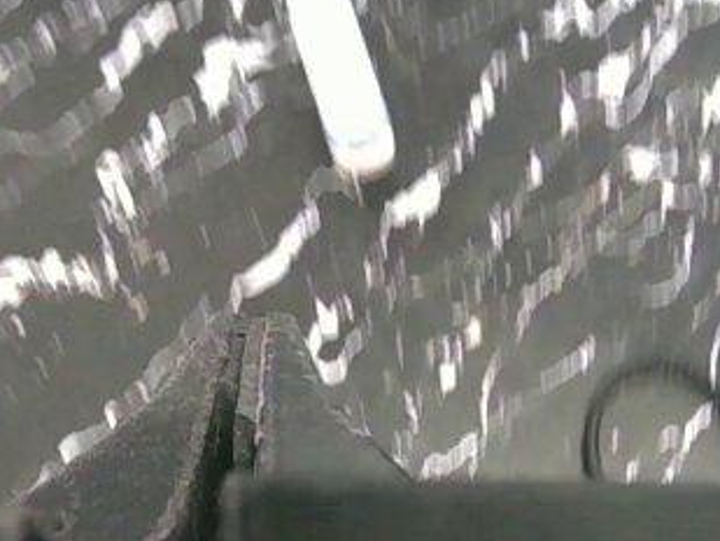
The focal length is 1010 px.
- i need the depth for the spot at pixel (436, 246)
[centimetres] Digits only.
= 44.6
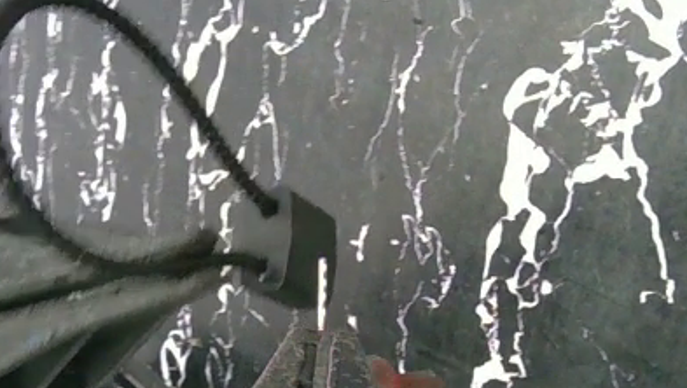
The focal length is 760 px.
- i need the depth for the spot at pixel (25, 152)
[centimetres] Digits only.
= 60.0
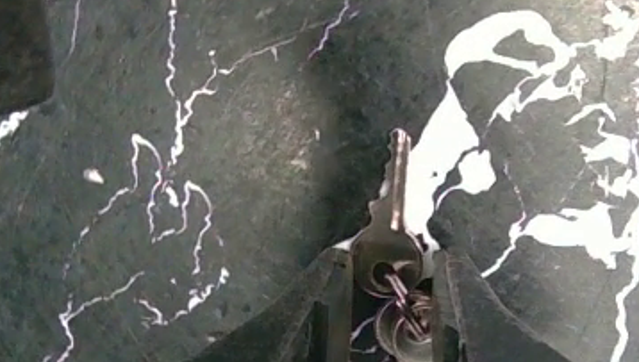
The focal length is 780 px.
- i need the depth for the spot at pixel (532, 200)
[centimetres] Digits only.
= 14.5
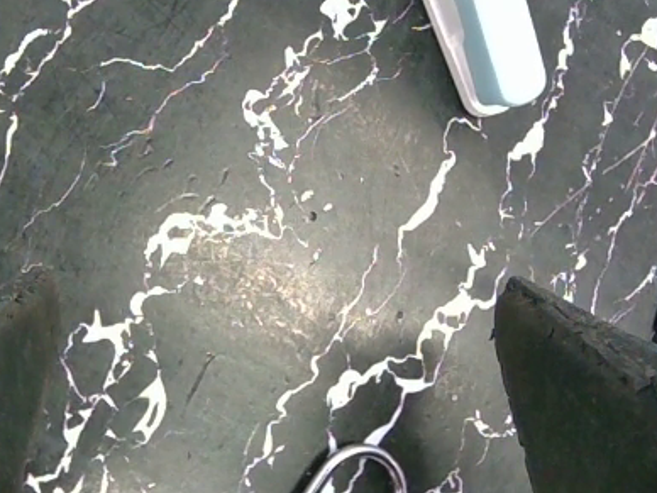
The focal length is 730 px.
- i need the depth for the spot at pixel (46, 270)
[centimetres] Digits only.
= 30.7
